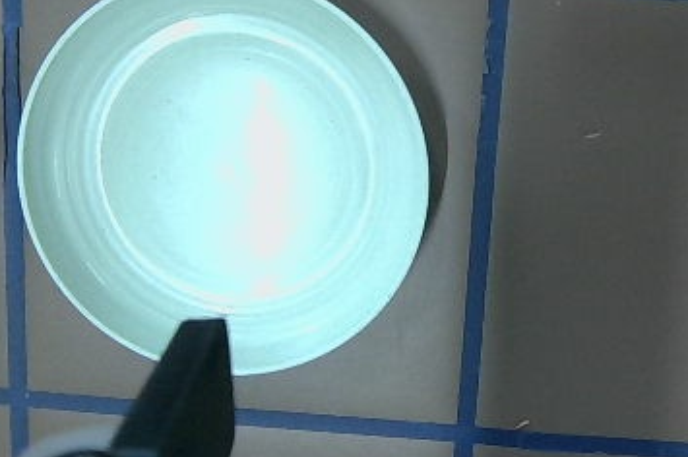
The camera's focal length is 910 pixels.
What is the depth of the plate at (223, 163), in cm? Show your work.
Actual span ≈ 19.6 cm
Opposite edges: (19, 131), (427, 206)
Span in the image = sqrt((427 - 19)^2 + (206 - 131)^2) = 415 px
Depth = focal length * actual span / span in the image = 910 * 19.6 / 415 = 43.0 cm
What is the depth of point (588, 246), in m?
0.45
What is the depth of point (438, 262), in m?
0.46
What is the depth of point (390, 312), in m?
0.46
